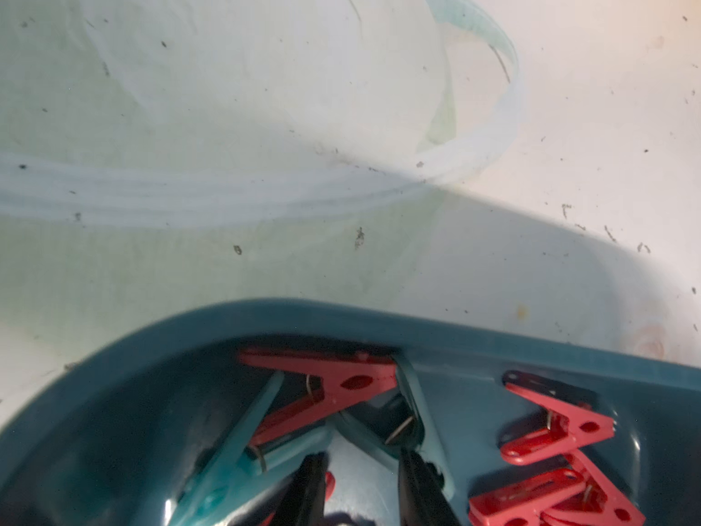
<question>Which sits in front relative to the camera, the surface at (82, 46) or the surface at (666, 313)?</question>
<answer>the surface at (82, 46)</answer>
<question>What distance is the surface at (592, 446) from the camera at in mm? Write numbers in words.</question>
<answer>one hundred thirty-three millimetres</answer>
<question>Could you estimate how far the surface at (224, 445) is from the camera in mm? Write numbers in words.</question>
<answer>one hundred three millimetres</answer>
<question>Could you check which is nearer to the camera, the surface at (37, 159) or the surface at (681, 119)?</question>
<answer>the surface at (37, 159)</answer>
<question>How far into the scene is the surface at (485, 214), counting from the camera in mm? Write numbers in words.</question>
<answer>one hundred thirty-eight millimetres</answer>
